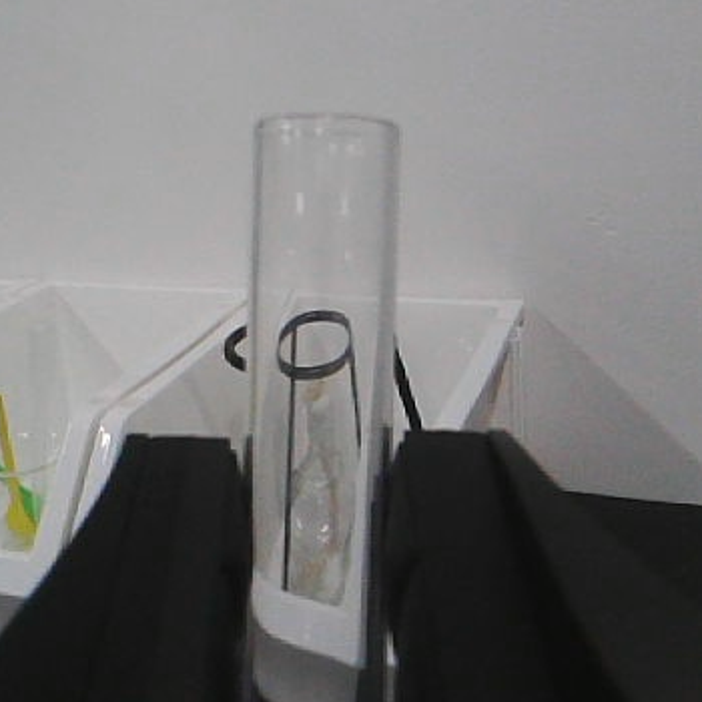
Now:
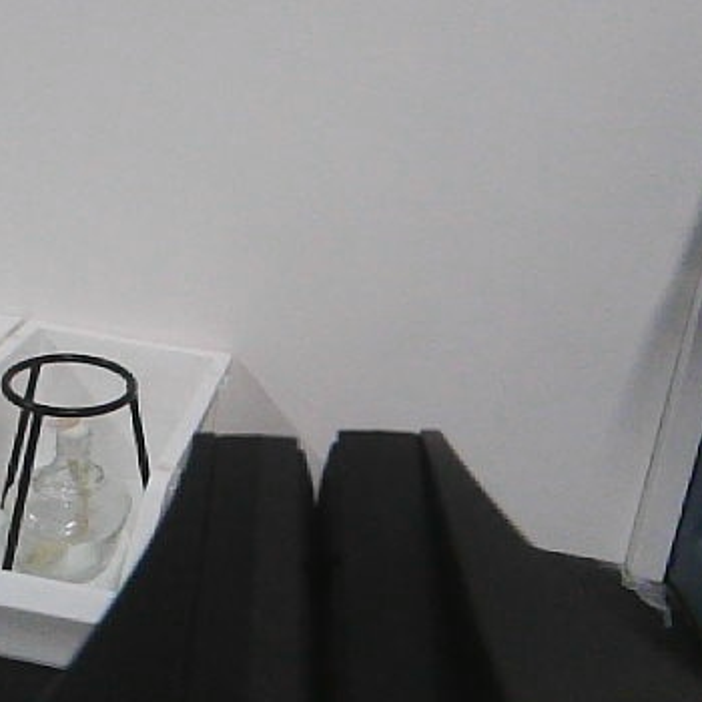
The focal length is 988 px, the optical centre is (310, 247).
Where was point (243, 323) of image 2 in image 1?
[533, 257]
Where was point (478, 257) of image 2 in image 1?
out of view
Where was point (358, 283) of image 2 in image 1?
[689, 177]
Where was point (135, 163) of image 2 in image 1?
[365, 67]
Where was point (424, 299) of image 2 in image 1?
out of view
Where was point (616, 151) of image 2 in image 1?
out of view
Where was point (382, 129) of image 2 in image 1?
out of view
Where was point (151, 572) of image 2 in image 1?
on the gripper
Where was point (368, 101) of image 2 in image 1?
out of view
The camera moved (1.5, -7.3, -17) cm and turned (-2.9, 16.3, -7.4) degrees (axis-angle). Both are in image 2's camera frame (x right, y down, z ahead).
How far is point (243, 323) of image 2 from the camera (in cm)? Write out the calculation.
Match in image 1: (533, 257)
Lens distortion: small
With the camera's turn undone = (533, 257) rotated by (2.9, -16.3, 7.4) degrees = (249, 217)
Parallax in y = 217 − 323 = -106 px
Pixels from centre = 217 − 247 = -30 px
Depth = (focal length × move down − pixels from centre × move ahead) / parallax = (988 × (-7.3) − (-30) × (-17)) / (-106) = (-7212.4 − 510) / (-106) = -7722.4 / (-106) = 72.9 cm
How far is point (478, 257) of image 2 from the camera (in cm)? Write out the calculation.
Match in image 1: out of view, so can't triangulate
Estimated depth ≈ 69.4 cm
